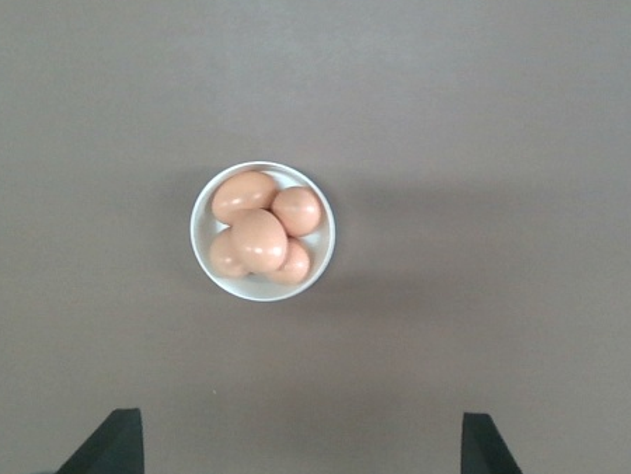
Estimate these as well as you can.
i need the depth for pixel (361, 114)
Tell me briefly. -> Pixel (361, 114) lies at roughly 472 mm from the camera.
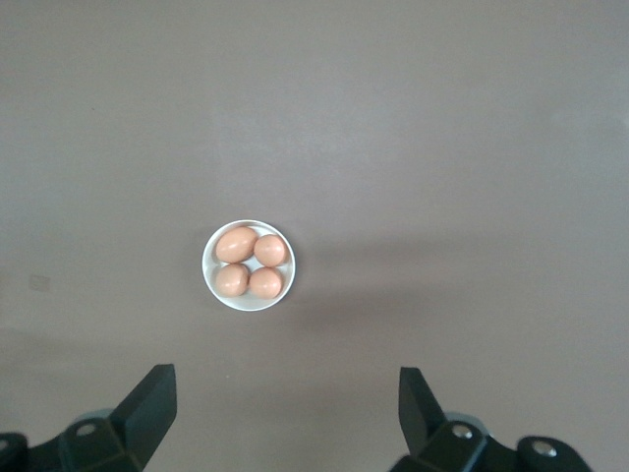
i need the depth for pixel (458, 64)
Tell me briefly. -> Pixel (458, 64) lies at roughly 490 mm from the camera.
